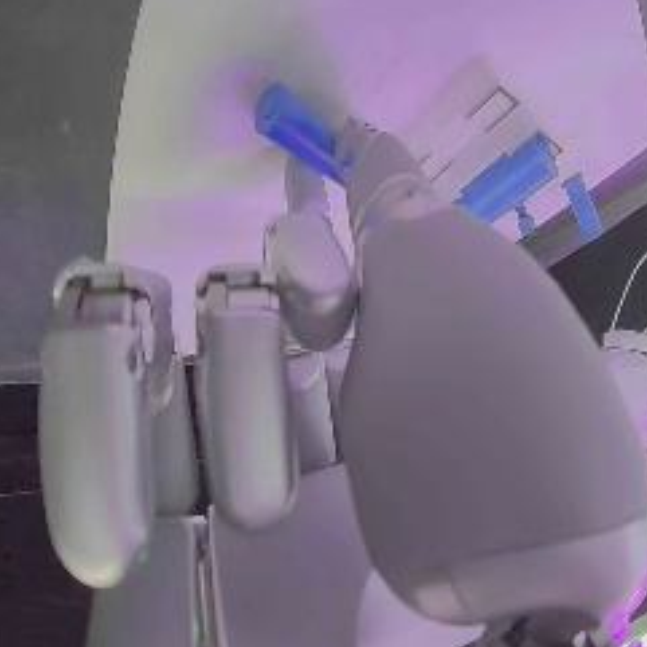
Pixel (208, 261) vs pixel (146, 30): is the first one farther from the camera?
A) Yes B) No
A
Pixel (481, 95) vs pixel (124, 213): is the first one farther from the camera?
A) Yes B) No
B
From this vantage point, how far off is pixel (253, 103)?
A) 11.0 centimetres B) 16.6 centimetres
A
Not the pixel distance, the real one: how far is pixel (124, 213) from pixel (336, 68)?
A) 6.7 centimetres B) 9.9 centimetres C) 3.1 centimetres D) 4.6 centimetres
B
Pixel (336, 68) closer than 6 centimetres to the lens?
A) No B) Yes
A
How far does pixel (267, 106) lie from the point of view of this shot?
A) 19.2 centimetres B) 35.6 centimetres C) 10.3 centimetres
C
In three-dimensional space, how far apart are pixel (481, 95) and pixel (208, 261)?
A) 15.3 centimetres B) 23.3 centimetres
A
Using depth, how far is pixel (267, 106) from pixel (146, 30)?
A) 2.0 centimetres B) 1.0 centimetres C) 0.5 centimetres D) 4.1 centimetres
D
